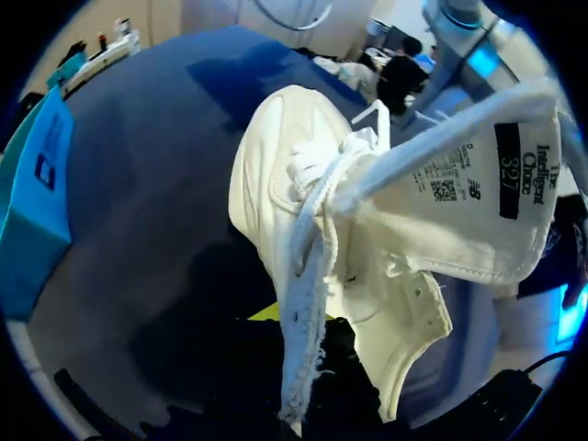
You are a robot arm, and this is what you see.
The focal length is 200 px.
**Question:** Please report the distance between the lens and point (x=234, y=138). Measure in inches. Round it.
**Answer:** 10 in

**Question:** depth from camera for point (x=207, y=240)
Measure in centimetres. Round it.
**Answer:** 20 cm

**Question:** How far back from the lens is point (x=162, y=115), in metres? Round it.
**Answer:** 0.24 m

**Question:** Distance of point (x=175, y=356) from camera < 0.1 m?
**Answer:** no

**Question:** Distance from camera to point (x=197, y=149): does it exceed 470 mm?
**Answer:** no

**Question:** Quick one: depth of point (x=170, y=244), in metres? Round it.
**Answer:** 0.19 m

